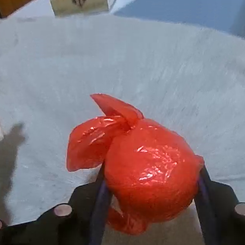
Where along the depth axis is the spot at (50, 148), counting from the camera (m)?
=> 0.224
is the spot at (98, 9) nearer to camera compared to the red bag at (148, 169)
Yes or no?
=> No
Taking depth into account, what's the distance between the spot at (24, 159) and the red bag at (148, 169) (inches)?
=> 6.4
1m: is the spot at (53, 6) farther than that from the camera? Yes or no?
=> No
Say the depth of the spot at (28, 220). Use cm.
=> 17.6
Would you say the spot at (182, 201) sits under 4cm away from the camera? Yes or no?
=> No
